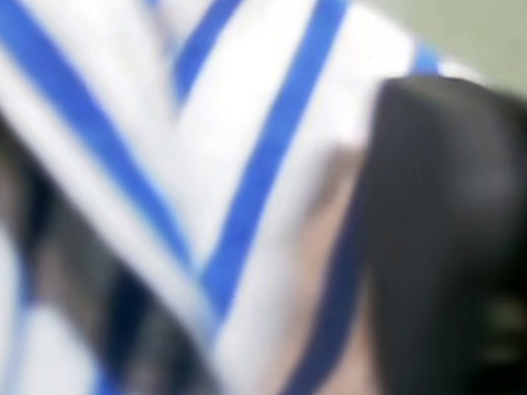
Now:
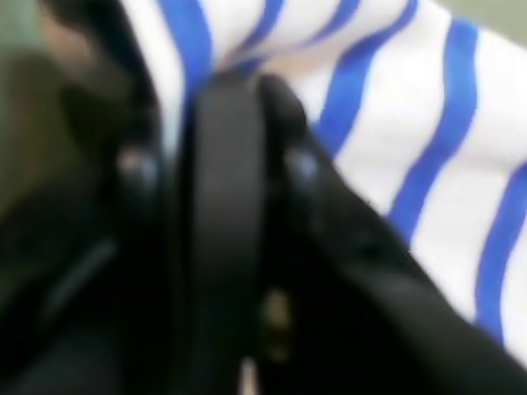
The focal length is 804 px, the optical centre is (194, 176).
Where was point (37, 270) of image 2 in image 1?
on the gripper
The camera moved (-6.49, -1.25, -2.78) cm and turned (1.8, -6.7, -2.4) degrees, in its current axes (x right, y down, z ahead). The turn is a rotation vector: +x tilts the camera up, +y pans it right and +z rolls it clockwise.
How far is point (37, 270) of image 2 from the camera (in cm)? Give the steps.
Same point in image 1: it moves with the camera, so can't triangulate
Estimated depth ≈ 8.2 cm
